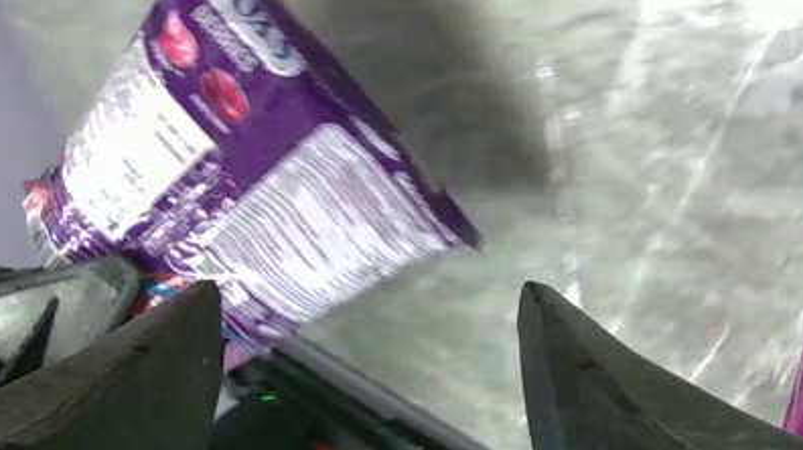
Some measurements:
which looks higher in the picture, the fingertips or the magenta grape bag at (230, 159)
the magenta grape bag at (230, 159)
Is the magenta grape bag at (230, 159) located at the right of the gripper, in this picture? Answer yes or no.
no
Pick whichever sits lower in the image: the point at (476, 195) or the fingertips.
the fingertips
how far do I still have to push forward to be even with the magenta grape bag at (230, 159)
3.6 inches
